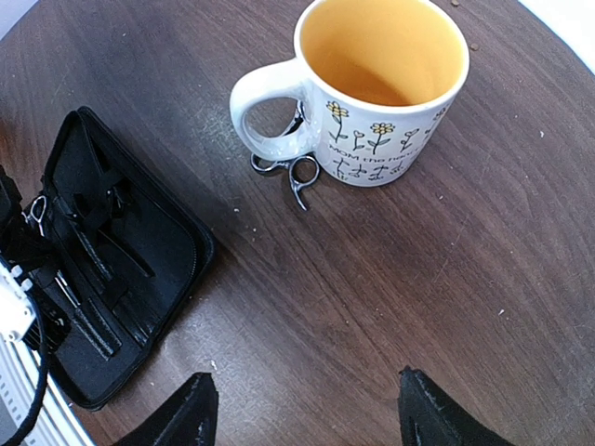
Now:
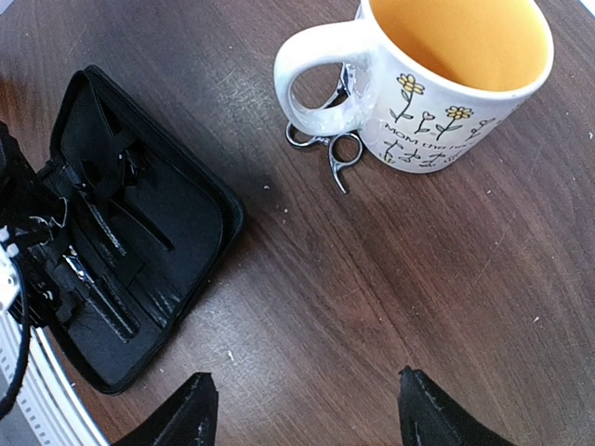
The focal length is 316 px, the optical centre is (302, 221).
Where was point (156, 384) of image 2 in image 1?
[148, 397]
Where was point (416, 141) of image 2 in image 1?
[357, 157]
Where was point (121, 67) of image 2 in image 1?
[103, 107]
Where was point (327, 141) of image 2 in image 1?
[287, 165]
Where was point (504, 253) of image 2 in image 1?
[461, 252]
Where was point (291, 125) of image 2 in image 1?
[254, 153]
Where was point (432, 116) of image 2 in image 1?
[362, 134]
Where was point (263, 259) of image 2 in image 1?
[237, 275]
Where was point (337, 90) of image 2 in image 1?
[295, 118]
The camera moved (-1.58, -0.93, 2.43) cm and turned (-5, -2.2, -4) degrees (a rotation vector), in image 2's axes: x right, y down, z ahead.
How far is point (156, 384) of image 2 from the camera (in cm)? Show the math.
Match in image 1: (148, 397)
Lens distortion: too large to triangulate
Depth by eye ~ 21.5 cm
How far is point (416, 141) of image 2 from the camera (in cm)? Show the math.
Match in image 1: (357, 157)
Lens distortion: too large to triangulate
Depth by eye ~ 14.9 cm
